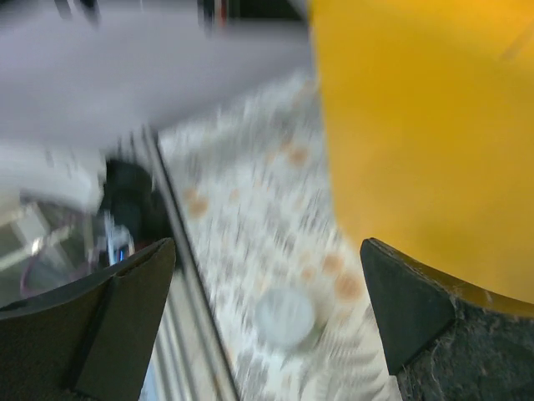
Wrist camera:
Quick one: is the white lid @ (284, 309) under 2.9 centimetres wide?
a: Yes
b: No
b: No
